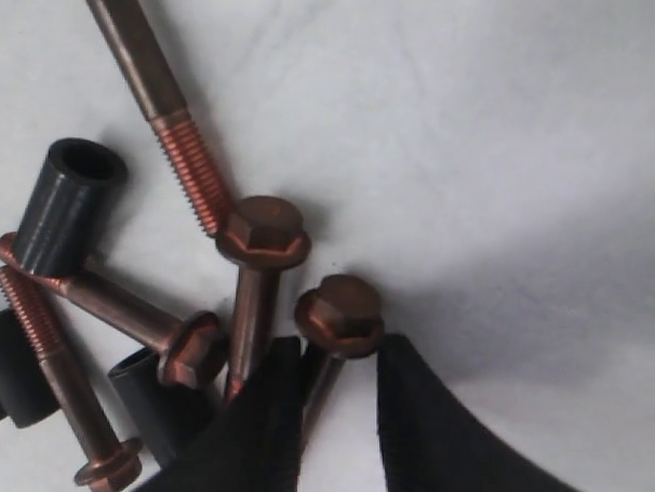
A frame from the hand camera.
**Question:** Please estimate how far the sleeve @ (68, 198) lies from the surface at (353, 130).
**Answer:** About 6.4 cm.

**Question:** Please estimate how far the surface at (627, 110) lies from the surface at (448, 132).
**Answer:** About 3.0 cm.

**Question:** Please estimate how far the surface at (278, 44) lies from the surface at (285, 147).
**Answer:** About 2.0 cm.

**Question:** Please estimate how far the surface at (384, 146) lies from the surface at (55, 490).
**Answer:** About 16.1 cm.

**Question:** distance from camera to the sleeve @ (68, 198)?
**Answer:** Around 11.7 cm.

